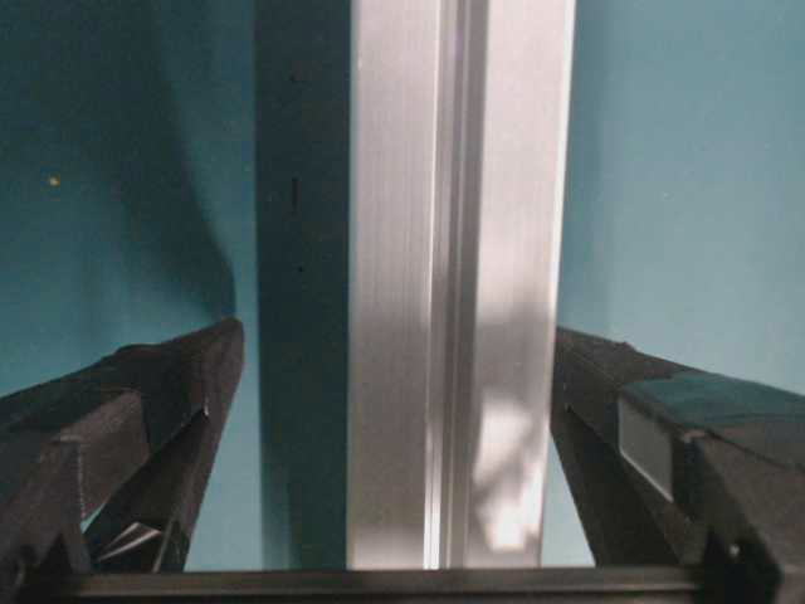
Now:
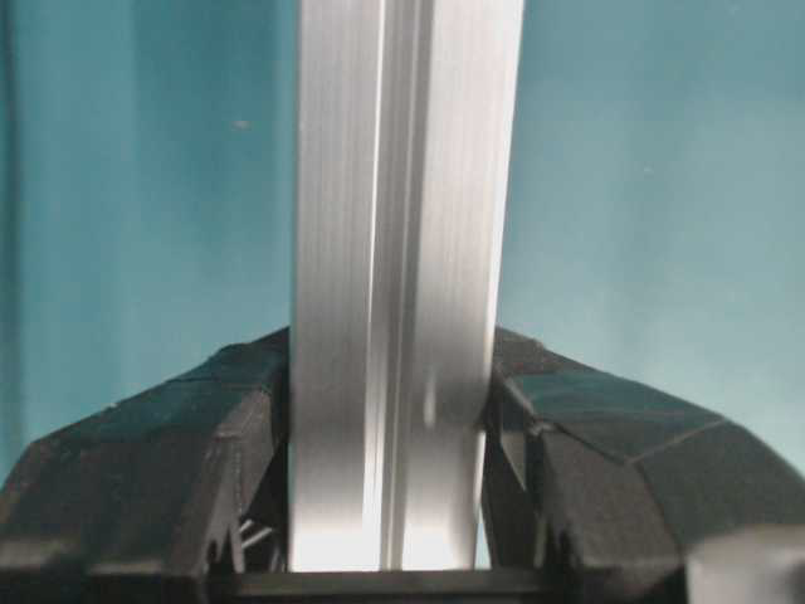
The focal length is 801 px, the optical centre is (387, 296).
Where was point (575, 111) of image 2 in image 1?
[673, 85]
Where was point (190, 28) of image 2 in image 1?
out of view
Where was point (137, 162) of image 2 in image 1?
out of view
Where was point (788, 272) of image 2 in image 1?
out of view
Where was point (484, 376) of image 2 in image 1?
moved
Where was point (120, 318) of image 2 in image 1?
out of view
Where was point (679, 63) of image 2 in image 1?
out of view
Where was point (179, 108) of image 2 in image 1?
out of view
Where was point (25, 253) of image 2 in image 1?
out of view
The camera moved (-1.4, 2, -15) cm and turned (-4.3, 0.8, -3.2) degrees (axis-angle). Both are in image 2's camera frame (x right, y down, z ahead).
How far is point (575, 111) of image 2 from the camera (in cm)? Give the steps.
Match in image 1: (673, 85)
Lens distortion: small
Without the rotation = (673, 85) rotated by (4.3, -0.8, 3.2) degrees = (680, 37)
Parallax in x = 680 - 575 = 105 px
Pixels from centre = 680 - 387 = 293 px
Depth = (focal length * move right - pixels from centre * move ahead) / parallax = (801 * (-1.4) - 293 * (-15)) / 105 = (-1121.4 - (-4395)) / 105 = 3273.6 / 105 = 31.2 cm
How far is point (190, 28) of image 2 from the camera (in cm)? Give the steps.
Match in image 1: out of view, so can't triangulate
Estimated depth ~ 30.0 cm
